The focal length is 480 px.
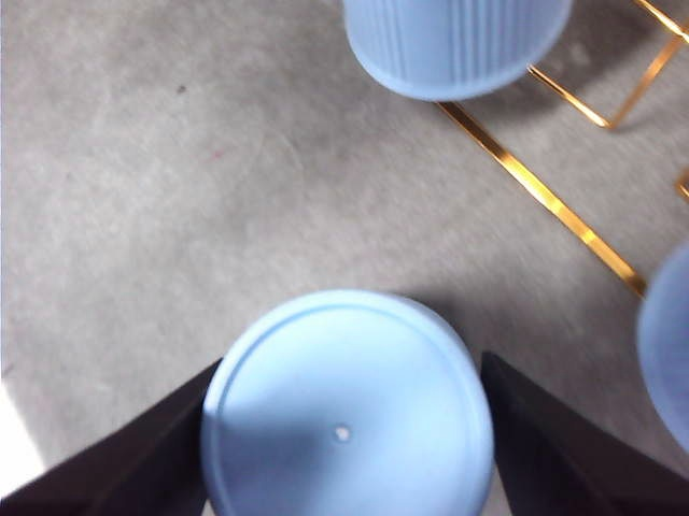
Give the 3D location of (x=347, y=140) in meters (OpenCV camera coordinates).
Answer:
(-0.003, -0.053, 0.222)

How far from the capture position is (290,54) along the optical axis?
23.7cm

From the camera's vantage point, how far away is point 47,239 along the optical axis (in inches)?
9.45

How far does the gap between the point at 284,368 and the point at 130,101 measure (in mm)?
208

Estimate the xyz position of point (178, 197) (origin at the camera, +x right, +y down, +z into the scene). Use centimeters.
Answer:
(-8.3, -2.8, 23.2)

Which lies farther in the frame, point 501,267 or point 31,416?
point 31,416

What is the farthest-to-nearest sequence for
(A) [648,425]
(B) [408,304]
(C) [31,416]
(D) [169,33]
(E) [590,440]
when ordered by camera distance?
(D) [169,33] → (C) [31,416] → (A) [648,425] → (B) [408,304] → (E) [590,440]

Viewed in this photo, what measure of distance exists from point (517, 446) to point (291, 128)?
177 millimetres

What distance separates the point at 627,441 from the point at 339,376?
0.458 feet

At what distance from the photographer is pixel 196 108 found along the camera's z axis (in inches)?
9.47

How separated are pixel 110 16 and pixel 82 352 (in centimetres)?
17.8

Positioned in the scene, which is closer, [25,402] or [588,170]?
[588,170]

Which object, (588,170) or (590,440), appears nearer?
(590,440)

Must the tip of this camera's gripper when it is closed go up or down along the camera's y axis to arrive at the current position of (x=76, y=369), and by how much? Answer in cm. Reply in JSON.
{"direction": "down", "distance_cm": 2.2}

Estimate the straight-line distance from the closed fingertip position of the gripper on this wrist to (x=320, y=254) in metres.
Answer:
0.10

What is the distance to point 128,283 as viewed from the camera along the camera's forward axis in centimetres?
22.7

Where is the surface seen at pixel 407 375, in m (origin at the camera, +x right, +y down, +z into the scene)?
(0.010, 0.023, 0.094)

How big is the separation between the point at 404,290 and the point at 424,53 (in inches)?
3.75

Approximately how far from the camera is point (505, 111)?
212 millimetres

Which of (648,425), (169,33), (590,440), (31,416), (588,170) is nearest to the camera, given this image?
(590,440)

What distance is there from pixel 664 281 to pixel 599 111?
3.37 inches

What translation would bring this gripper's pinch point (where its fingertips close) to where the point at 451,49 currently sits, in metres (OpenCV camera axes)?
(0.028, -0.090, 0.019)

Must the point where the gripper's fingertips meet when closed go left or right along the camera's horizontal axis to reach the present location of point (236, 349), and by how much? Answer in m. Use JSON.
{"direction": "left", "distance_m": 0.025}

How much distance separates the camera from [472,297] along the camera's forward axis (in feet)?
0.65

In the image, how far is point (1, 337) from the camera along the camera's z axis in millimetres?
233

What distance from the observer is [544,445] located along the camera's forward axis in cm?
8.5

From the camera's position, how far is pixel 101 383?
219 millimetres
